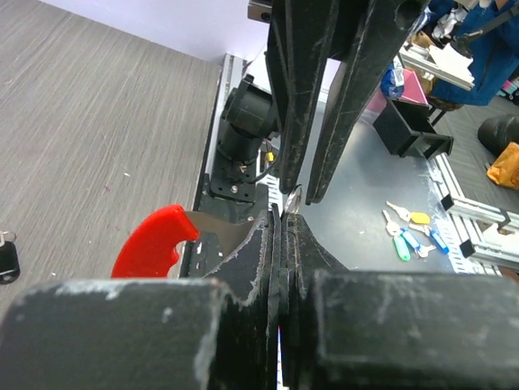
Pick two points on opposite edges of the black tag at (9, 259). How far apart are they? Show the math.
Physical span ≈ 4.3 cm
Edges: (9, 242), (9, 283)
Span in the image = 283 - 242 = 41 px
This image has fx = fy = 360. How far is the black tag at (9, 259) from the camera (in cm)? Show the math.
Distance = focal length * physical span / span in the image = 360 * 4.3 / 41 = 37.8 cm
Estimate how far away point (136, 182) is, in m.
0.48
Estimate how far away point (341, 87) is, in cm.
13.1
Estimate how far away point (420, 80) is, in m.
1.31
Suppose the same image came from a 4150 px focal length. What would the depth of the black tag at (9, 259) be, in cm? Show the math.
Distance = focal length * physical span / span in the image = 4150 * 4.3 / 41 = 435.2 cm
